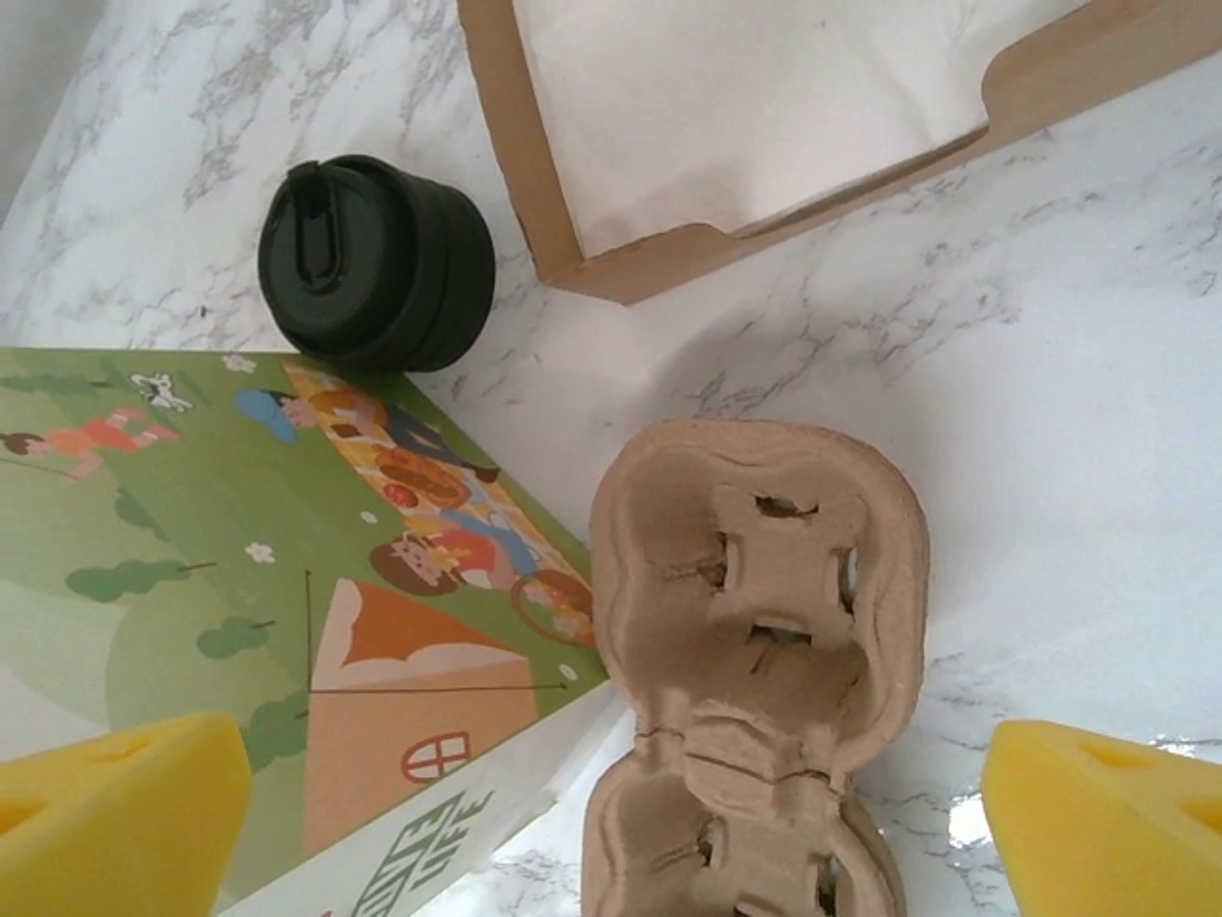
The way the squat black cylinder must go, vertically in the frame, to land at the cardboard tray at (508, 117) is up.
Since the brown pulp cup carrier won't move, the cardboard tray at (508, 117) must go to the right in the image to meet it.
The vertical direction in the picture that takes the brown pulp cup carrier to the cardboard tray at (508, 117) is up.
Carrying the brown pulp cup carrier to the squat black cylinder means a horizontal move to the left in the frame.
